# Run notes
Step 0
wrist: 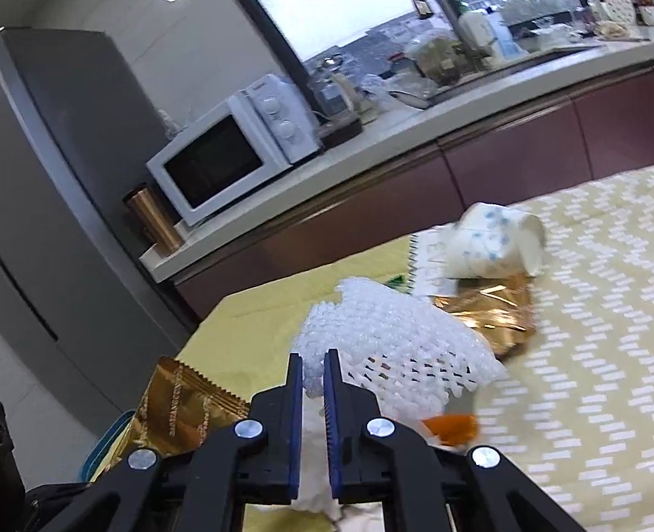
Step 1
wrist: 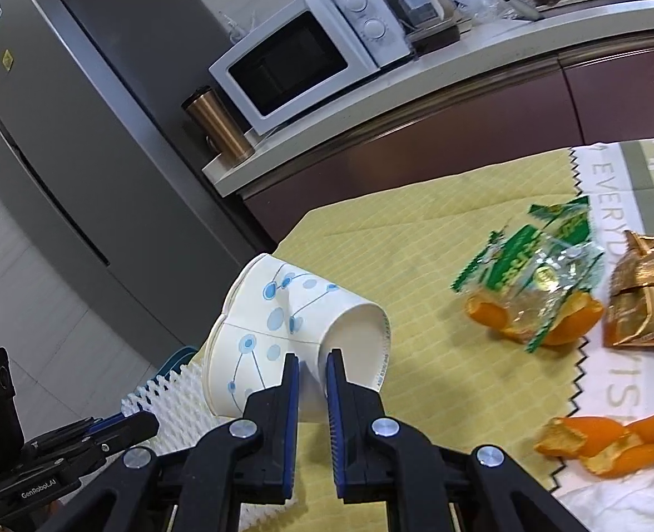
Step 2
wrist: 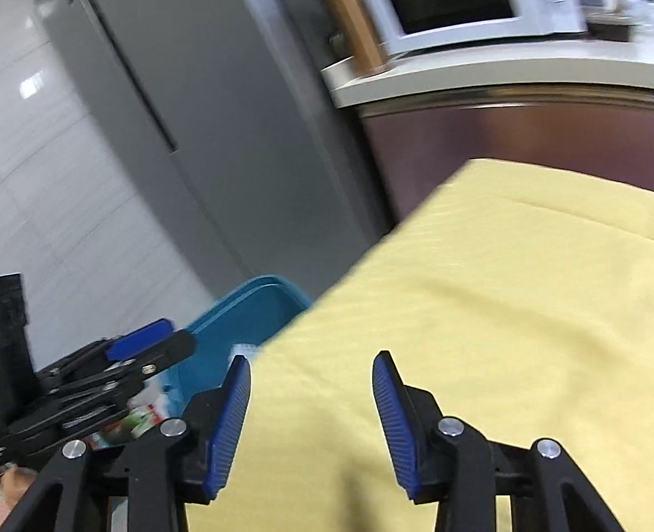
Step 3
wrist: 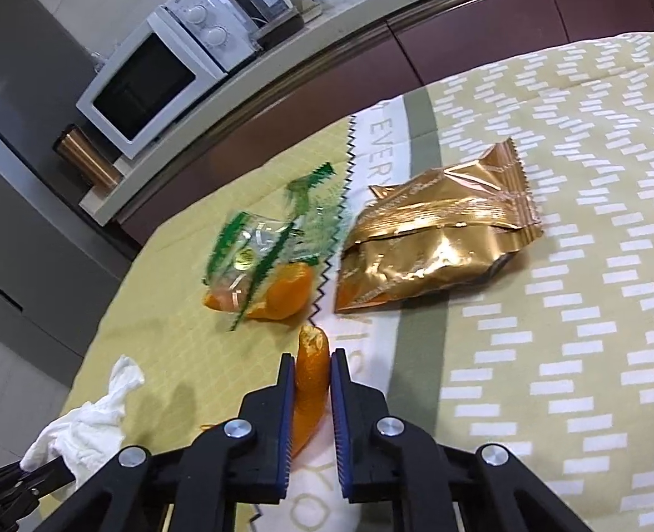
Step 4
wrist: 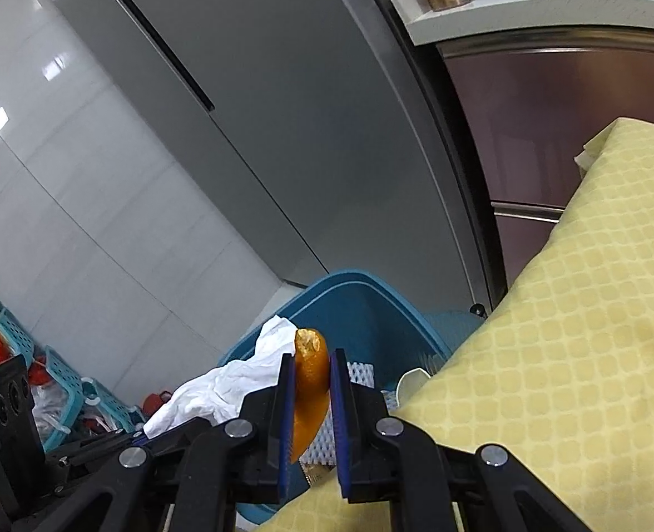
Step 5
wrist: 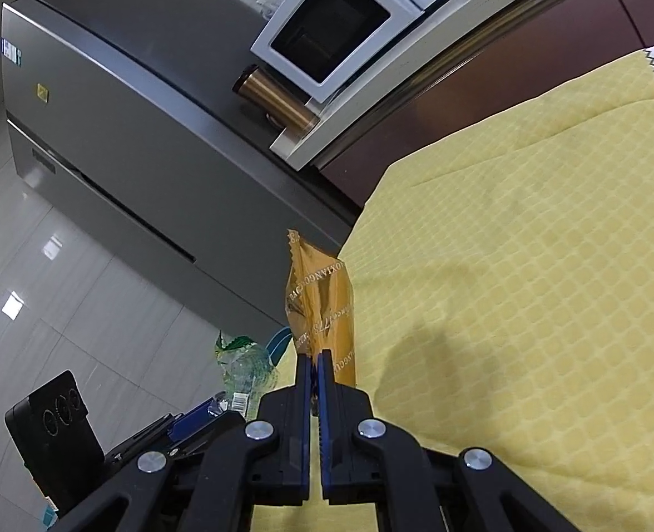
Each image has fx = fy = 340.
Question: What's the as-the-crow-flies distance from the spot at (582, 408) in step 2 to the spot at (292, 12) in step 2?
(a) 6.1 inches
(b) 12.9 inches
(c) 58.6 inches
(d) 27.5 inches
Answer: d

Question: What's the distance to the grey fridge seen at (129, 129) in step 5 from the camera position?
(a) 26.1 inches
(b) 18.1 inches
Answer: a

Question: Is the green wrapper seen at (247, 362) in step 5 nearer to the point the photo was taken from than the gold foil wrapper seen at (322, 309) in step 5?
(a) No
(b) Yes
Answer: a

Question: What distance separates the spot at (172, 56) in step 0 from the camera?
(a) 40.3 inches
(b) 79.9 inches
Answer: a

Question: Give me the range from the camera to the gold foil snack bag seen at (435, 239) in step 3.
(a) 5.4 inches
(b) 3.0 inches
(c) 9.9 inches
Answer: a

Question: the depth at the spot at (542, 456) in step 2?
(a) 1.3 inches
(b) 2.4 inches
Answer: b

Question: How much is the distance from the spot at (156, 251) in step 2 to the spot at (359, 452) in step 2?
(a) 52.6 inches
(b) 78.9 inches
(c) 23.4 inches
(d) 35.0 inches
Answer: a

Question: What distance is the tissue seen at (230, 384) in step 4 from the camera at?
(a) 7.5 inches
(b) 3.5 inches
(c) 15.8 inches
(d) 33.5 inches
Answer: a

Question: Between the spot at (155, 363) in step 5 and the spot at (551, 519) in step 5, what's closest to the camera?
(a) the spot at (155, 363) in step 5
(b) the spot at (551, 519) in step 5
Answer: b

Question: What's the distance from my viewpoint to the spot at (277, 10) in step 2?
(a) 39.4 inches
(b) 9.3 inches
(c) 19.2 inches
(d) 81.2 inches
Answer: c

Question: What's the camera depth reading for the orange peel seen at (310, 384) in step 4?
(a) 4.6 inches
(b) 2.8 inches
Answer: a

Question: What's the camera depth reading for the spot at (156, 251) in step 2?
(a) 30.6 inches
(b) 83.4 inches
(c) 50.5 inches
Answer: c

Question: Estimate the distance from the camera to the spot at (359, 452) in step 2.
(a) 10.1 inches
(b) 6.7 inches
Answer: b

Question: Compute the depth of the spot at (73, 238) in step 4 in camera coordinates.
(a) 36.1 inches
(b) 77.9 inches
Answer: a

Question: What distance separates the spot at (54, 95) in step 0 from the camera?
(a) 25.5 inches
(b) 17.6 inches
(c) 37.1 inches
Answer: a

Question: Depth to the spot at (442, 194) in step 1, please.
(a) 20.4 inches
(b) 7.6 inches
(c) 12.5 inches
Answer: c

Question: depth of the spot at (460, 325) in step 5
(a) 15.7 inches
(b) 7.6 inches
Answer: b

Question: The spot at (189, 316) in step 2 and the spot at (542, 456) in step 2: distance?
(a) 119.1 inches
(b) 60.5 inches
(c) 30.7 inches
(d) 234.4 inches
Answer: b

